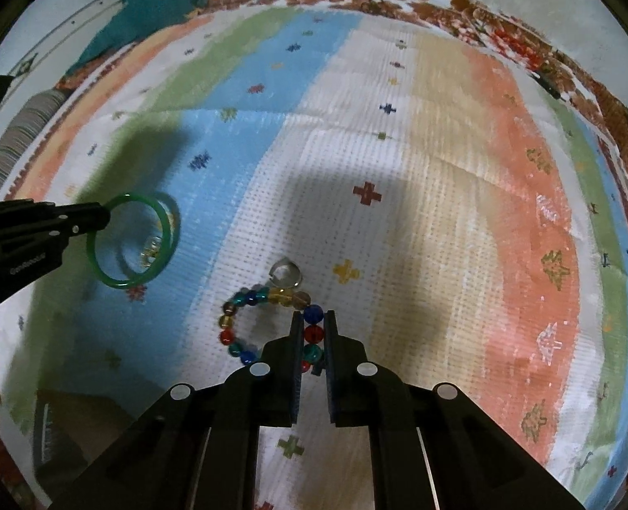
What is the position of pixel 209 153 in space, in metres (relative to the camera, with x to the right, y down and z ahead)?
(-0.091, -0.088, 0.197)

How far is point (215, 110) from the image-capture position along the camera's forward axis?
21.9 cm

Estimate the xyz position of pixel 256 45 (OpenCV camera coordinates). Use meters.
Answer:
(-0.085, -0.309, 0.277)

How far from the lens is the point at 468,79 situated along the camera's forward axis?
0.251 m

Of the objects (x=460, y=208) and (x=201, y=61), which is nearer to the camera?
(x=460, y=208)

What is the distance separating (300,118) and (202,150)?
9.0 centimetres

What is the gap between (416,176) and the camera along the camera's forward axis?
0.591ft

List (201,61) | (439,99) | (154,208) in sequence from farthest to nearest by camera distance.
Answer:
1. (201,61)
2. (439,99)
3. (154,208)

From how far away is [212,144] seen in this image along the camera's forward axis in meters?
0.200

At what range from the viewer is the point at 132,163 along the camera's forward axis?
0.199 m

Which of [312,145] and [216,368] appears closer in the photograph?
[216,368]

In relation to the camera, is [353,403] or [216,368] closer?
[353,403]

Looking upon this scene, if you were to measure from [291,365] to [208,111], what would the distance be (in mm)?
252

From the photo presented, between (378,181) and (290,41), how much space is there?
11.39 inches

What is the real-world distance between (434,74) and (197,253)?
1.134 feet

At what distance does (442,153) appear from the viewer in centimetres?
19.1

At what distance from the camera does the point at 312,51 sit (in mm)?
262

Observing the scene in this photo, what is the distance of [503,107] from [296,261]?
346 millimetres

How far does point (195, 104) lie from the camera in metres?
0.227

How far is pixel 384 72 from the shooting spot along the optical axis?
24.1 cm

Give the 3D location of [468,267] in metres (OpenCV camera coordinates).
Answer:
(0.108, 0.008, 0.156)

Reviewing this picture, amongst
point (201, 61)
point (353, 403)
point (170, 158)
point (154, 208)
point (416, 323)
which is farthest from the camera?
point (201, 61)

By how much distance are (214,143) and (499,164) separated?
0.883 ft
